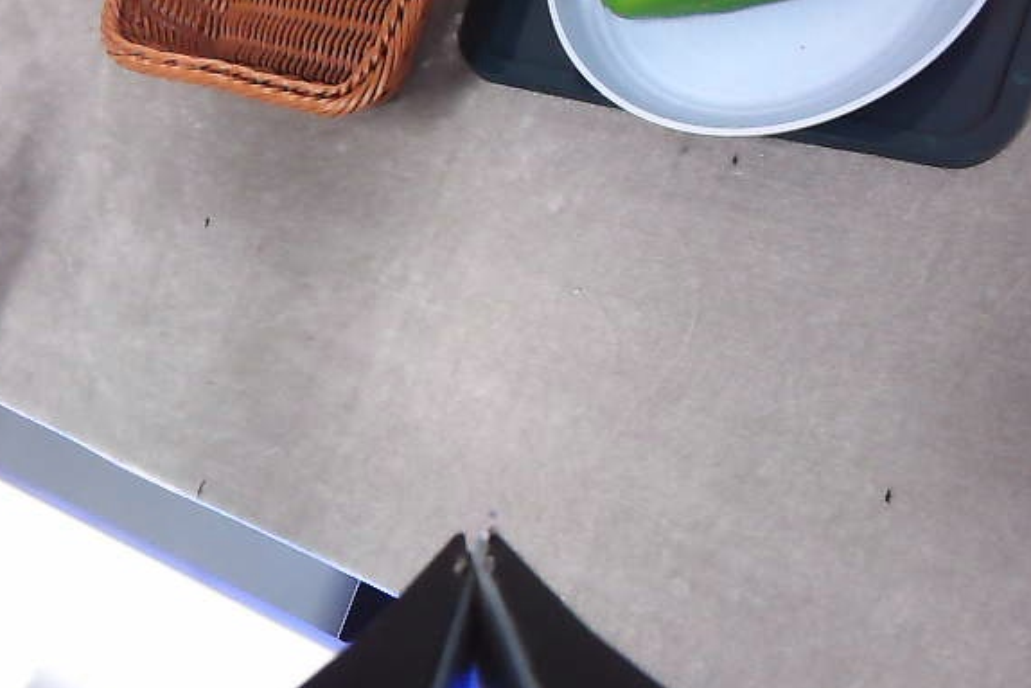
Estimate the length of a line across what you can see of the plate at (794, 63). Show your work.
Actual size ~ 15.7 cm
Edge pixels: (566, 52), (942, 52)
Size in pixels = 942 - 566 = 376 px
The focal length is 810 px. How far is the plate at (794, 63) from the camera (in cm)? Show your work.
Distance = focal length * actual size / size in pixels = 810 * 15.7 / 376 = 33.8 cm
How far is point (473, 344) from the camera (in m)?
0.414
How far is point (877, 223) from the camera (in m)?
0.355
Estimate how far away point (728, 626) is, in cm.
35.4
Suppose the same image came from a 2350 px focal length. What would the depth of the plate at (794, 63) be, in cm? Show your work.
Distance = focal length * actual size / size in pixels = 2350 * 15.7 / 376 = 98.1 cm
